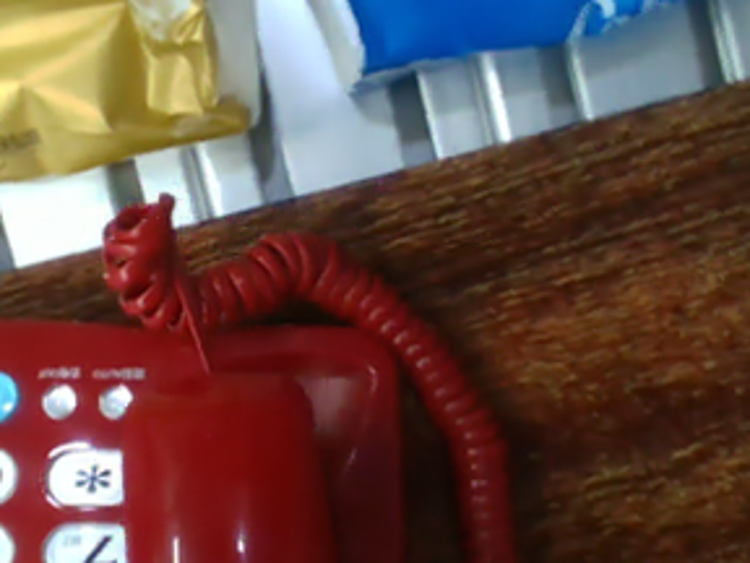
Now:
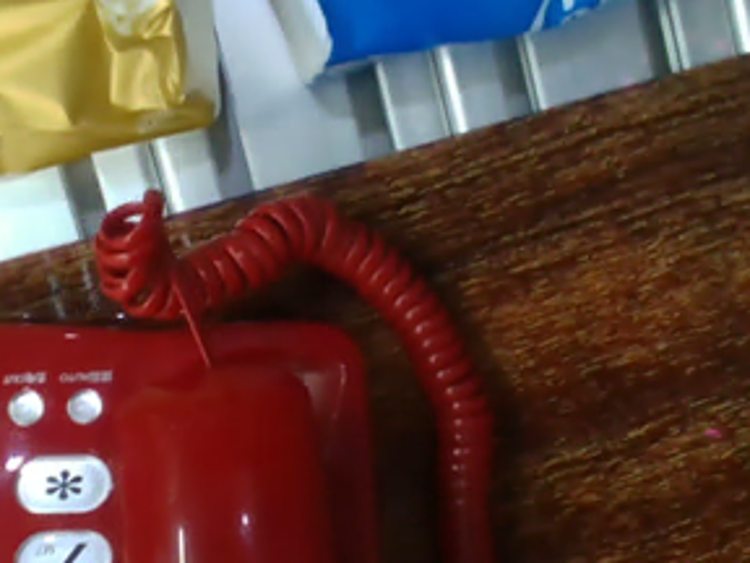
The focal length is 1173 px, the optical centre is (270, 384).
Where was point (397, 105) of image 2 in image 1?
[438, 113]
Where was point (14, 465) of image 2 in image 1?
[45, 457]
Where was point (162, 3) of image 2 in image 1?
[193, 9]
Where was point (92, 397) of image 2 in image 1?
[124, 393]
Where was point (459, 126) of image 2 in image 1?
[502, 135]
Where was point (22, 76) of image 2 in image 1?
[61, 80]
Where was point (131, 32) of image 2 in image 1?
[165, 37]
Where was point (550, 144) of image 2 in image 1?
[595, 155]
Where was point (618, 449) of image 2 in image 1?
[662, 469]
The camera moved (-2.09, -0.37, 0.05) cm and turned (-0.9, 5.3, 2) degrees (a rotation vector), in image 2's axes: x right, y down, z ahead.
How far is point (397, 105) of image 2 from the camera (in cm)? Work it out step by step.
Match in image 1: (438, 113)
Lens distortion: small
Without the rotation = (438, 113) rotated by (0.9, -5.3, -2) degrees = (319, 92)
Disparity in x = 319 - 397 = -78 px
Pixels from centre = 319 - 270 = 49 px
Depth = (focal length * move right - pixels from centre * move ahead) / disparity = (1173 * (-2.09) - 49 * 0.05) / (-78) = (-2451.57 - 2.45) / (-78) = -2454.02 / (-78) = 31.5 cm
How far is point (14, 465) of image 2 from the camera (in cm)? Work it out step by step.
Match in image 1: (45, 457)
Lens distortion: small
Without the rotation = (45, 457) rotated by (0.9, -5.3, -2) degrees = (-67, 450)
Disparity in x = -67 - 14 = -81 px
Pixels from centre = -67 - 270 = -337 px
Depth = (focal length * move right - pixels from centre * move ahead) / disparity = (1173 * (-2.09) - (-337) * 0.05) / (-81) = (-2451.57 - (-16.85)) / (-81) = -2434.72 / (-81) = 30.1 cm
